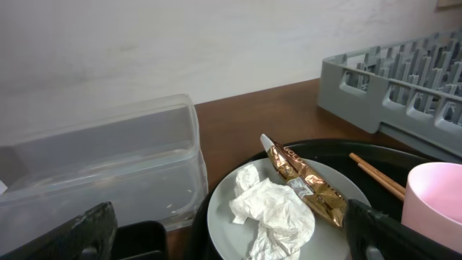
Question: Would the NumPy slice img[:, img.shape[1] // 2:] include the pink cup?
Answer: yes

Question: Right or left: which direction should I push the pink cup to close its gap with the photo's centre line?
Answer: left

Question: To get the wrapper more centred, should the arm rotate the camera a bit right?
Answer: yes

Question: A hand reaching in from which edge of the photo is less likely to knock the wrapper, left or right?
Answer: left

